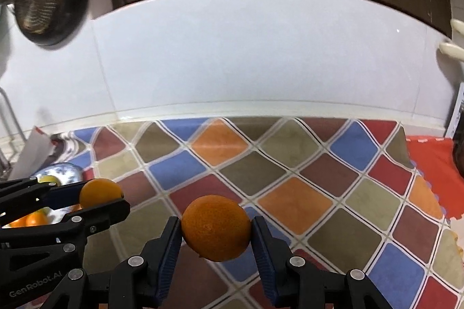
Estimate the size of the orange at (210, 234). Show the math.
Actual size ≈ 3.4 cm
Endpoints: (196, 251), (237, 203)
Size in the image = sqrt((237 - 196)^2 + (251 - 203)^2) = 63 px
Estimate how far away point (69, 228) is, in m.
0.094
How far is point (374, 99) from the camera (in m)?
0.276
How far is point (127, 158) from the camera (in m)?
0.338
